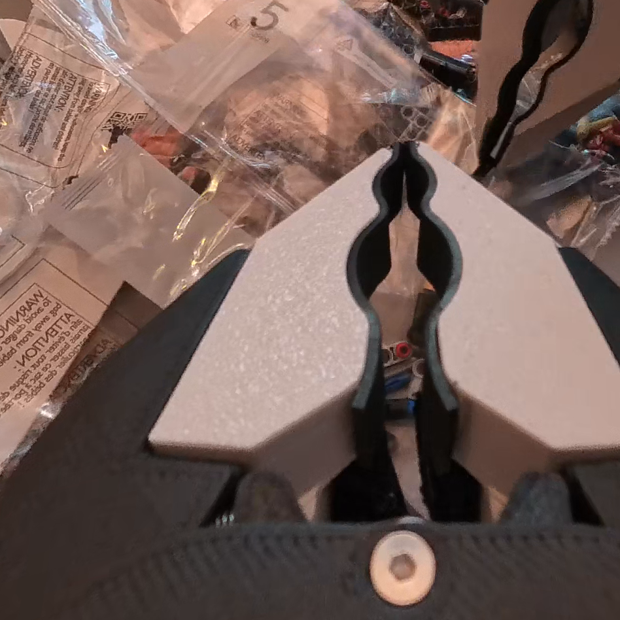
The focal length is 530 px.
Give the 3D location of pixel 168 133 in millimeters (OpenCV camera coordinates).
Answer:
(-61, -81, 237)

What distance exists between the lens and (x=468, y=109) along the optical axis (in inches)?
9.41

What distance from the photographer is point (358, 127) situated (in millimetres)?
230

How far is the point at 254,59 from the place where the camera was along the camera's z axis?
238 millimetres

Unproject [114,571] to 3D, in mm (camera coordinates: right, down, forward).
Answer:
(-17, 23, 60)

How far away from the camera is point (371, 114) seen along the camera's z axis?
9.11 inches

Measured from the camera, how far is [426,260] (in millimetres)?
106

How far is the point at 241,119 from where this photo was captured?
0.226m

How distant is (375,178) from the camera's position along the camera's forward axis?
111 mm

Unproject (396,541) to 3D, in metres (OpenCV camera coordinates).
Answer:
(0.009, 0.022, 0.057)

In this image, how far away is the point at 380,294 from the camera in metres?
0.222

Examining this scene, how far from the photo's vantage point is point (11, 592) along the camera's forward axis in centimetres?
6.4
